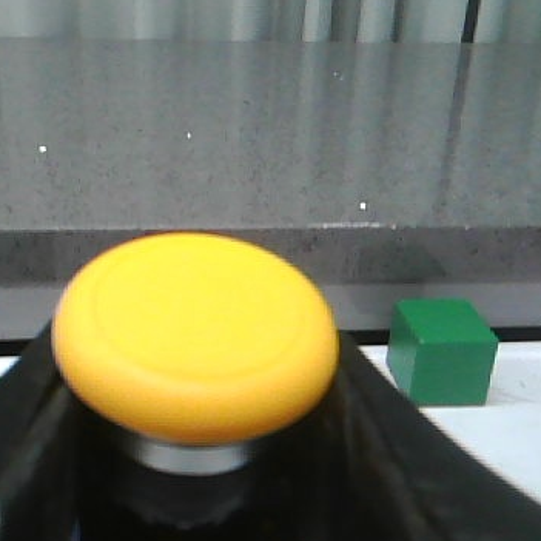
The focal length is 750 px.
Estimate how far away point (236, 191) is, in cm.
53.2
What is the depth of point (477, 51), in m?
1.034
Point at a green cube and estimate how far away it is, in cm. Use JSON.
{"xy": [441, 344], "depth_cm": 44.6}
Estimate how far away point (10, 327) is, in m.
0.505
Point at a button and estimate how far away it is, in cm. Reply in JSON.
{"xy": [194, 339], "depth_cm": 9.9}
